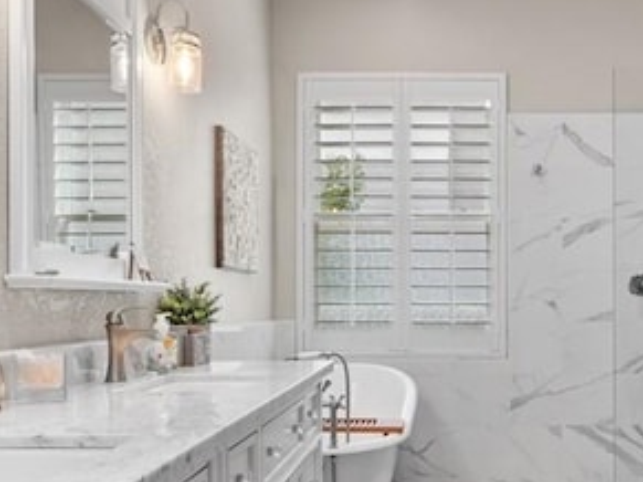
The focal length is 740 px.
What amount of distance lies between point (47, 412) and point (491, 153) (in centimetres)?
326

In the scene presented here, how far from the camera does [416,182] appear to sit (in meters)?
4.36

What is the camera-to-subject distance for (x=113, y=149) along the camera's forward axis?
2.36 meters

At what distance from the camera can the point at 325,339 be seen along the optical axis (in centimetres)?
437

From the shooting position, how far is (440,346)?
423 cm

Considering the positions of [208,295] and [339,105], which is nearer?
[208,295]

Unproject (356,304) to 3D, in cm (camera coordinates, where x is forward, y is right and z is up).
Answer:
(436, 22, -38)

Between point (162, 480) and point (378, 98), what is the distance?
3.71 meters

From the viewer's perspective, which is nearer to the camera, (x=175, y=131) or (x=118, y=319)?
(x=118, y=319)

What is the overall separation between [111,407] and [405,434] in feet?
6.16

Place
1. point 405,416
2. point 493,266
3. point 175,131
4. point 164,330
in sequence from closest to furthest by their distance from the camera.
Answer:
point 164,330 < point 175,131 < point 405,416 < point 493,266

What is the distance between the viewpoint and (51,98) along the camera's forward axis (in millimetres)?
2041

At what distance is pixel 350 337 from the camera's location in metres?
4.34

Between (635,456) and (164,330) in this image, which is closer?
(164,330)

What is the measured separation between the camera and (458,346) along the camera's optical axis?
4212 mm

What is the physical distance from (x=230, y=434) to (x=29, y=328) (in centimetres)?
77

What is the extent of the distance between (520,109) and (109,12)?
104 inches

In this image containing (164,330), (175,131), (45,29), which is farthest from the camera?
(175,131)

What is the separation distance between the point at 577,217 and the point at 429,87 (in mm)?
1163

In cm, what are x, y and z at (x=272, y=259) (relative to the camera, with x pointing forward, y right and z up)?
(448, -27, -12)

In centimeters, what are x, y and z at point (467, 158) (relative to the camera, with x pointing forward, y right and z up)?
(434, 87, 48)

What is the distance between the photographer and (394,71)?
449cm

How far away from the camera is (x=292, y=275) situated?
14.7ft
